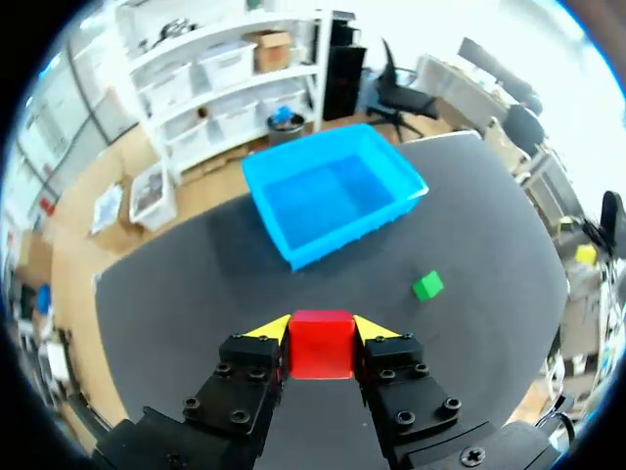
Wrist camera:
### Tell me if the point at 200,164 is farther away than the small red cube near 322,345. Write 1 for yes and 0 for no.
1

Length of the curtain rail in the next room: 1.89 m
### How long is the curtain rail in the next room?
1.89 m

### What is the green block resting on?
The green block is resting on the dark grey table.

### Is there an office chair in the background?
Yes, there is.

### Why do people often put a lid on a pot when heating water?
The lid traps heat and steam, so the water boils sooner.

### Estimate the camera's range to the point at 279,310. Answer in cm. Tell me briefly.
25.5 cm, roughly.

### How long would a straight line from the small red cube near 322,345 to the point at 372,96 be? Answer in cm. Tell me briefly.
roughly 201.8 cm

### What's the depth of the point at 395,120 in this frame? Answer in cm. Tell me briefly.
144.1 cm from the camera.

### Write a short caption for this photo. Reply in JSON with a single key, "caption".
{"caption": "A wrist camera's view over a grey table in a cluttered workspace"}

